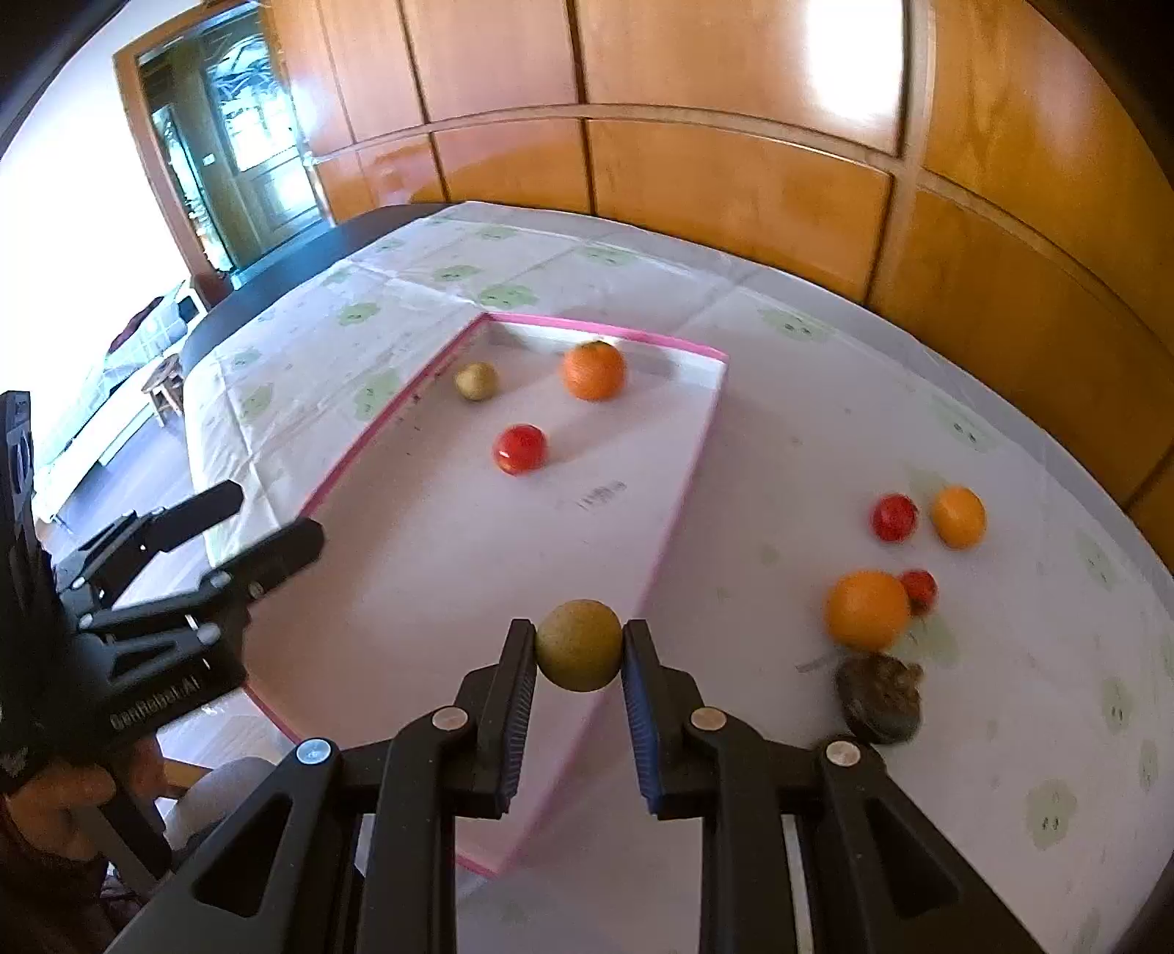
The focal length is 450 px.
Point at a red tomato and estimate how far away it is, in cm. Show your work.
Pixel: (522, 448)
Endpoints: (492, 455), (548, 443)
Apparent span = √((548 − 492)² + (455 − 443)²) = 57 px
Real span ≈ 3.1 cm
Distance = focal length × real span ÷ apparent span = 450 × 3.1 ÷ 57 = 24.5 cm
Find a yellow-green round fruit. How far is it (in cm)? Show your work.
Pixel: (578, 644)
Endpoints: (578, 599), (578, 692)
Apparent span = 692 − 599 = 93 px
Real span ≈ 2.5 cm
Distance = focal length × real span ÷ apparent span = 450 × 2.5 ÷ 93 = 12.1 cm
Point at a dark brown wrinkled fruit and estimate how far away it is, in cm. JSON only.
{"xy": [881, 698], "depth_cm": 14.5}
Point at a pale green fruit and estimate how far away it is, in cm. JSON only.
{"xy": [475, 382], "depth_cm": 27.7}
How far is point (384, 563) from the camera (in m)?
0.229
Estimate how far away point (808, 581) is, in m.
0.207
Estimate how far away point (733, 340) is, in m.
0.316
